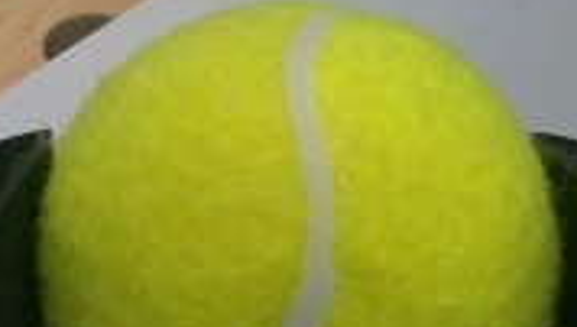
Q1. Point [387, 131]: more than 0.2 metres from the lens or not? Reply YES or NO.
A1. NO

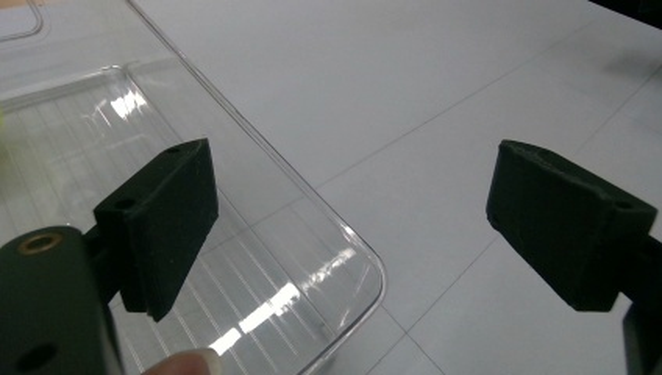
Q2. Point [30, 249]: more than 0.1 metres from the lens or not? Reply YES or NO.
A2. NO

